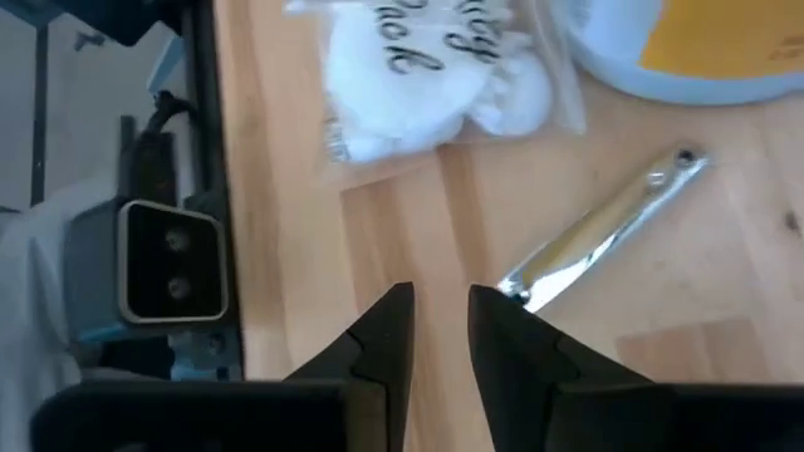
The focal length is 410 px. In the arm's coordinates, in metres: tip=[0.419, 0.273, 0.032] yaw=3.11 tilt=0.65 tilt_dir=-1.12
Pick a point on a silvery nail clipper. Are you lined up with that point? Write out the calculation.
Silvery nail clipper: at (603, 232)
Where the gripper would land, going straight down: (468, 301)
Gap right in the picture: about 0.046 m
Gap up in the picture: about 0.021 m
Picture right, in the arm's axes = (cos(yaw), sin(yaw)) = (cos(3.11), sin(3.11)) = (-1.000, 0.032)
Picture up, in the arm's axes = (-sin(yaw), cos(yaw)) = (-0.032, -1.000)
Move = gap right * picture right + gap up * picture up = 0.046 * (-1.000, 0.032) + 0.021 * (-0.032, -1.000) = (-0.047, -0.020) m
Target = tip + move = (0.419, 0.273) + (-0.047, -0.020) = (0.372, 0.253) m
Length of the move = sqrt((-0.047)^2 + (-0.020)^2) = 0.051 m
Lined up (within 0.02 m)? 0.051 >= 0.02, so no
